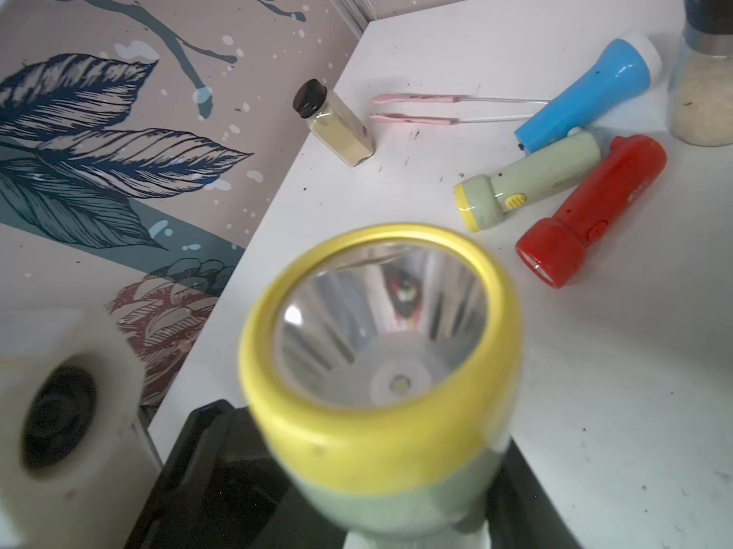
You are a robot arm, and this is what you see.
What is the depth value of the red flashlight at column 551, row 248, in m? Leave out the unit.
0.245
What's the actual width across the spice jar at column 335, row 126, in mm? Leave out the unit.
50
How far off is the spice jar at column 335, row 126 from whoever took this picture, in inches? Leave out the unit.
16.2
